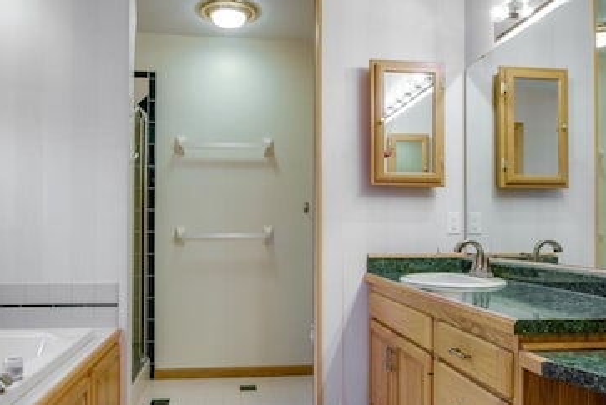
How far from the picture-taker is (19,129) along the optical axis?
2.27m

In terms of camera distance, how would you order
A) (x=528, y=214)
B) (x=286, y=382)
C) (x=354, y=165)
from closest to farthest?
1. (x=528, y=214)
2. (x=354, y=165)
3. (x=286, y=382)

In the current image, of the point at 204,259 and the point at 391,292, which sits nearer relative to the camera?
the point at 391,292

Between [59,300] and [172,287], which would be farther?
[172,287]

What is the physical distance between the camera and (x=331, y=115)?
2.48 m

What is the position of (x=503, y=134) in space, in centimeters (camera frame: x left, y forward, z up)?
(-96, 229, 32)

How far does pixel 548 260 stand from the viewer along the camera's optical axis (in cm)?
194

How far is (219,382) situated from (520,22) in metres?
2.70

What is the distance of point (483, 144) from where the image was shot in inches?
95.6

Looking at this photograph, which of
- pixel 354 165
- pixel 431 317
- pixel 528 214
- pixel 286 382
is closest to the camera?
pixel 431 317

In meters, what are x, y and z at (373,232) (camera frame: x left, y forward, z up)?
(-0.37, 2.48, -0.16)

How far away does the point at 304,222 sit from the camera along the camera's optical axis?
3.32 m

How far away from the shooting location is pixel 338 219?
2.45m

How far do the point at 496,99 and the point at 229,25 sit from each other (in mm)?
1639

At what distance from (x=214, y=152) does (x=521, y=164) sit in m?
1.95

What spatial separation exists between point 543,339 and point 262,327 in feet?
7.50

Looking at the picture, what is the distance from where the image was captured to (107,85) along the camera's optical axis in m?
2.36

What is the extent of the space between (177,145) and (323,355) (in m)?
1.73

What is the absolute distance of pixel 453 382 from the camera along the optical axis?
60.7 inches

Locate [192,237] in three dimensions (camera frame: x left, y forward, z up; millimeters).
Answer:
(758, 3162, -245)

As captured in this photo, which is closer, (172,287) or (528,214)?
(528,214)

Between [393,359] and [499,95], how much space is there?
4.40 ft

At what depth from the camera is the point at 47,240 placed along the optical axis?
7.46 ft
